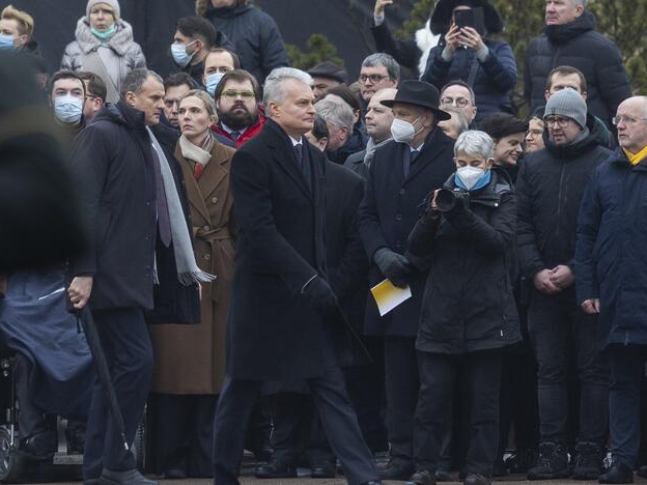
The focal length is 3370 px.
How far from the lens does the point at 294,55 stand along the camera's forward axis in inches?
1162

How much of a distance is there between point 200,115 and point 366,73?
4327 mm

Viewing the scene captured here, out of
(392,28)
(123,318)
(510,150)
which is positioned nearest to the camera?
(123,318)

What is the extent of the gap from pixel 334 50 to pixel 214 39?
5.01 metres

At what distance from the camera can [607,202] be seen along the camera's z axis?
18.8 m

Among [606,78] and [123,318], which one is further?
[606,78]

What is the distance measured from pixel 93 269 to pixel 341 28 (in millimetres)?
13883

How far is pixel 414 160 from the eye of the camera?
751 inches

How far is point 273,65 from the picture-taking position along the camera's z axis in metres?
25.4

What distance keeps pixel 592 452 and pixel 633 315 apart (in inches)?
40.9

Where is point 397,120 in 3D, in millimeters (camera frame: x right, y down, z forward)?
(422, -693, 19153)

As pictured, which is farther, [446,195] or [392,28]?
[392,28]

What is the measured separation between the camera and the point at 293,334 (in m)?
16.4

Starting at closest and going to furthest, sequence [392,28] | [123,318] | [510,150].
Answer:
[123,318]
[510,150]
[392,28]

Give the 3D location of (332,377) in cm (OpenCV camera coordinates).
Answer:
(4, 66, 1631)

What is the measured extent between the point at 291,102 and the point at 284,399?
10.7ft

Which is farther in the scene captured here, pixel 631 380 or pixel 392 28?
pixel 392 28

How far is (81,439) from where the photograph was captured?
1963 centimetres

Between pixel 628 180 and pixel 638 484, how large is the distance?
1.69 meters

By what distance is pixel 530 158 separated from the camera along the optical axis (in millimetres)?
19691

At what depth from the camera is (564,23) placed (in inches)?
911

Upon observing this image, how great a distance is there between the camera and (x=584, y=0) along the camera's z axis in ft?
77.0

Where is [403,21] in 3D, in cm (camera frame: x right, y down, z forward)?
(73, -201, 3062)
